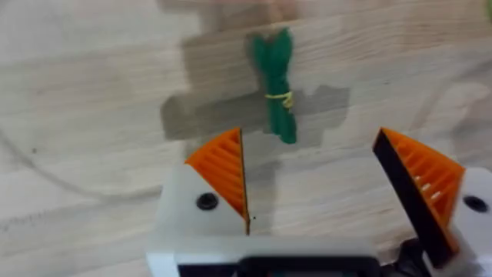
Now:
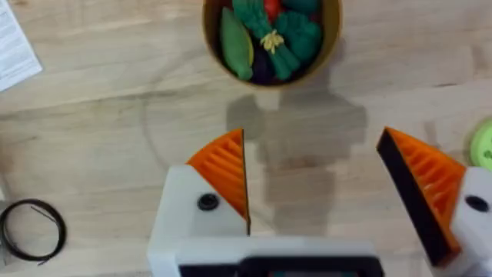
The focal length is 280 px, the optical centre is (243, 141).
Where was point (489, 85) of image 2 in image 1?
out of view
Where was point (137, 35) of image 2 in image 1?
out of view
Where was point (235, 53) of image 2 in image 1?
out of view
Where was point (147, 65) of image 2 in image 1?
out of view
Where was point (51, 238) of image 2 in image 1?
out of view
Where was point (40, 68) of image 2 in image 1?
out of view
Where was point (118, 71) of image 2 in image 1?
out of view
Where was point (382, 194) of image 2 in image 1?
[386, 49]
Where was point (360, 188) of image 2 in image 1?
[360, 41]
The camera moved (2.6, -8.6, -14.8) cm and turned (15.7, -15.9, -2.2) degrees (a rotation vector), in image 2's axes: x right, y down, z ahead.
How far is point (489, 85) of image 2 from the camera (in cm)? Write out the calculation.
In image 1: out of view, so can't triangulate
Estimated depth ≈ 37.5 cm
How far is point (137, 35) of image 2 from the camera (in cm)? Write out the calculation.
In image 1: out of view, so can't triangulate
Estimated depth ≈ 42.2 cm
